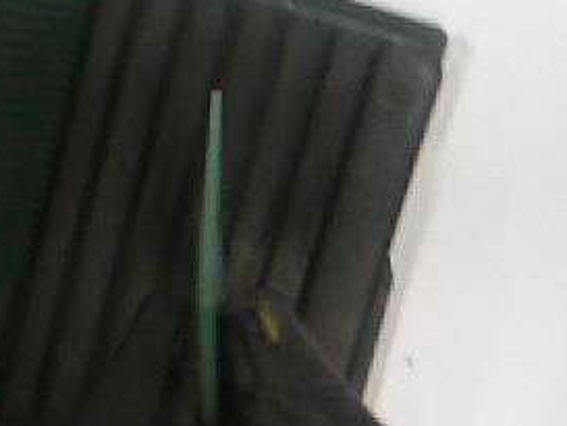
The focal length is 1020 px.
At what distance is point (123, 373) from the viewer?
0.104 metres

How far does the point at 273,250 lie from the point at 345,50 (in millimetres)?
43

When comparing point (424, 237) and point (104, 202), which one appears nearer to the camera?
point (104, 202)

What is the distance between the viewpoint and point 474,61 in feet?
0.799

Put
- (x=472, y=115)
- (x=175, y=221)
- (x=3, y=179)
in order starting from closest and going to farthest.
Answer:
1. (x=3, y=179)
2. (x=175, y=221)
3. (x=472, y=115)

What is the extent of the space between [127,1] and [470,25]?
87 millimetres

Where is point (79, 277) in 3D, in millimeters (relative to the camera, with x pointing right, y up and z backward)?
(-42, -13, -210)

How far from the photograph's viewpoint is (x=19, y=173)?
0.634ft

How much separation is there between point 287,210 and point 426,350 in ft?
0.205

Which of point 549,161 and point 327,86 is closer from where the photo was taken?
point 327,86

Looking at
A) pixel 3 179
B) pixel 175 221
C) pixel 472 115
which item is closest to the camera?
pixel 3 179

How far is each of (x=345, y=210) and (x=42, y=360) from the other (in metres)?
0.070

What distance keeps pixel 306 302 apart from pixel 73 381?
5.1cm

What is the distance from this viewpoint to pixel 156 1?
199 mm

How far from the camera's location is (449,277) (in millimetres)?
249

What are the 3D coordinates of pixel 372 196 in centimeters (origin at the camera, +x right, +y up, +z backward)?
(1.8, 0.3, -21.0)

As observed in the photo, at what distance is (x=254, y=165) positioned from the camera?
0.679 ft

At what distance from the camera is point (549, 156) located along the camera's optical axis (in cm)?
24.8

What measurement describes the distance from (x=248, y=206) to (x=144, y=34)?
4.1 centimetres

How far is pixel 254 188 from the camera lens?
0.683ft

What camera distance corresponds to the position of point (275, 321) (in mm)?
117

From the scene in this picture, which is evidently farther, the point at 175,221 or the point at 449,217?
the point at 449,217

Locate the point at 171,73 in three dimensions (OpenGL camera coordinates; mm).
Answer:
(-23, 28, -203)
